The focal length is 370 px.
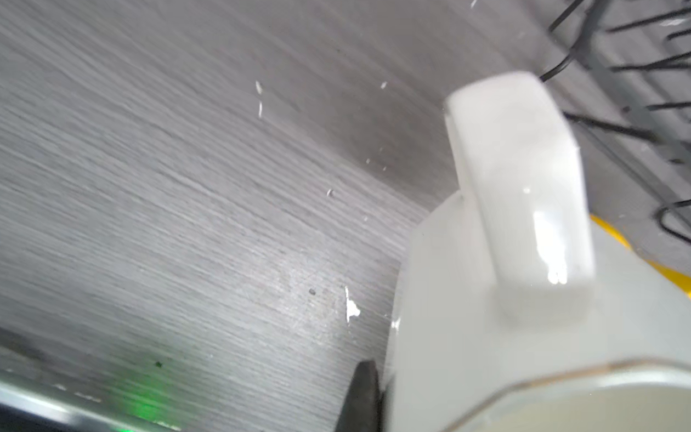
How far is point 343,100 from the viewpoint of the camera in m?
0.20

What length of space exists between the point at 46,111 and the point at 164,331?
4.64 inches

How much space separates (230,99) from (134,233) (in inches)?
3.21

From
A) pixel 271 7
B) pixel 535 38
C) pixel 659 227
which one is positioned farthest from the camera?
pixel 659 227

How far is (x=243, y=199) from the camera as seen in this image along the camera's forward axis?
0.690ft

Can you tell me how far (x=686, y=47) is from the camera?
226mm

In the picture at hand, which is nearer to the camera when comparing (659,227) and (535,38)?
(535,38)

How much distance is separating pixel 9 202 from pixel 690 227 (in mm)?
431

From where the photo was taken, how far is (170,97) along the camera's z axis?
0.19 m

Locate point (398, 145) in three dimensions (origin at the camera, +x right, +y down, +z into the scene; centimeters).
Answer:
(3.3, -4.0, 21.5)

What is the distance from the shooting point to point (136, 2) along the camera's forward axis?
18.3 centimetres

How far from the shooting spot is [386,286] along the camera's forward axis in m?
0.23

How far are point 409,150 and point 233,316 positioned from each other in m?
0.14

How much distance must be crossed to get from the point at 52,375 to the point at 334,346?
0.474ft

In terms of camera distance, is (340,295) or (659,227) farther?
(659,227)

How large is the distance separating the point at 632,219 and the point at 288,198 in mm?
246

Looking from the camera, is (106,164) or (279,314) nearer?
(106,164)

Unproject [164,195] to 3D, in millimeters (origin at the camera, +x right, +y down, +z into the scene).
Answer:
(-93, -11, 205)

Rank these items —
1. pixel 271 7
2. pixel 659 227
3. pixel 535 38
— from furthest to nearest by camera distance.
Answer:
1. pixel 659 227
2. pixel 535 38
3. pixel 271 7

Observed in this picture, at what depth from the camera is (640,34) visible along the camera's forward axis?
219 mm

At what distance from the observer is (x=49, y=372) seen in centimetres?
21.7

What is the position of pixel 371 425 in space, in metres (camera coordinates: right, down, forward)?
(0.005, 0.036, 0.072)

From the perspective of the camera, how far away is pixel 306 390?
0.789 ft
